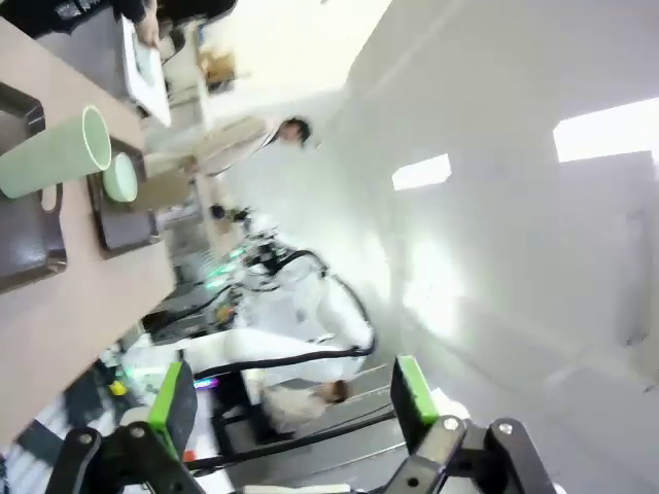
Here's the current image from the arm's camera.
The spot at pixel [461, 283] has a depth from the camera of 291.7 cm.
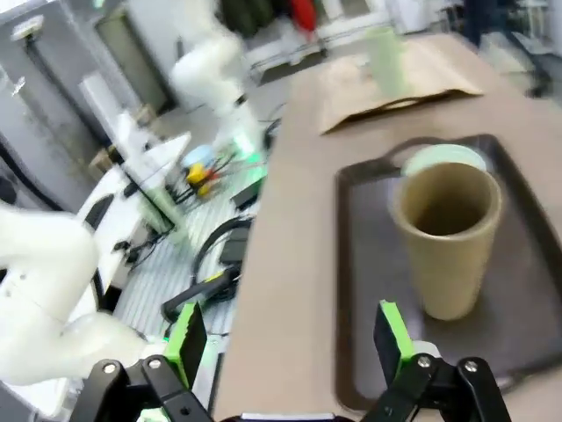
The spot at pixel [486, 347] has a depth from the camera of 26.5 cm.
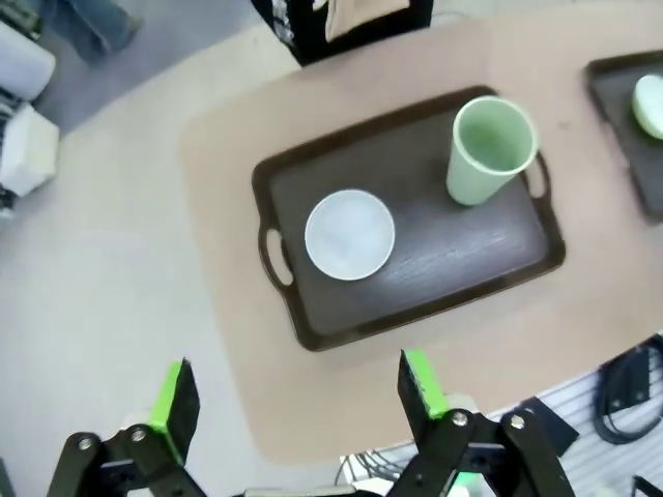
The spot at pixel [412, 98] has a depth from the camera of 52.9 cm.
